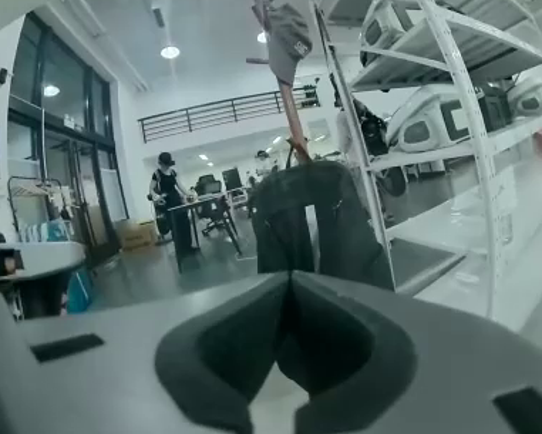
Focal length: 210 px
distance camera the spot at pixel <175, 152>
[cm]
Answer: 589.0 cm
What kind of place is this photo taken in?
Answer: A large indoor workspace
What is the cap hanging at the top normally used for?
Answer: It is worn on the head, often to shade the eyes from the sun.
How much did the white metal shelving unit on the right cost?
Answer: The photo can't show what the shelving unit cost, so I can't tell.
